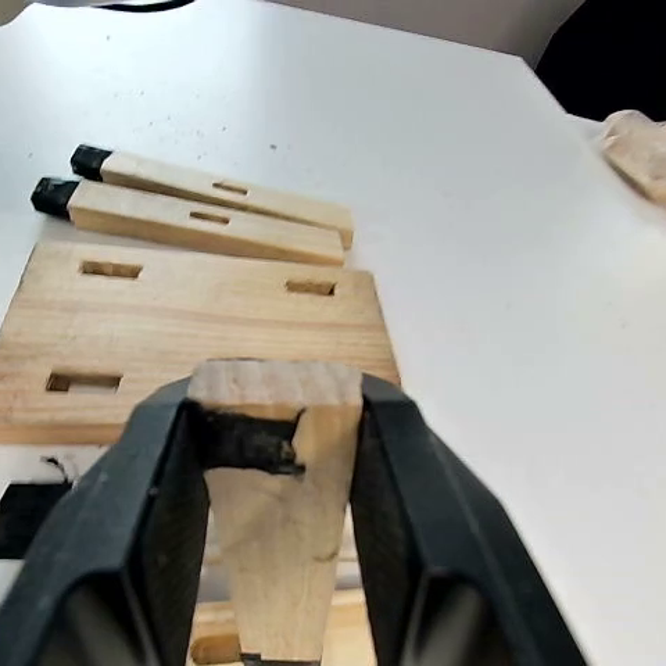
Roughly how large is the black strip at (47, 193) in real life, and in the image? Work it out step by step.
Physical span ~ 2.7 cm
Opposite edges: (35, 190), (69, 199)
Apparent span = sqrt((69 - 35)**2 + (199 - 190)**2) = 35 px
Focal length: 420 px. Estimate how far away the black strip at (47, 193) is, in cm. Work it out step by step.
Depth = focal length * physical span / apparent span = 420 * 2.7 / 35 = 32.4 cm
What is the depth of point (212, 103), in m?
0.458
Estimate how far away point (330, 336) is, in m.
0.269
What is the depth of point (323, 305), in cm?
28.3
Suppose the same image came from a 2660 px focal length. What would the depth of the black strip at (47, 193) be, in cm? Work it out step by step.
Depth = focal length * physical span / apparent span = 2660 * 2.7 / 35 = 205.2 cm
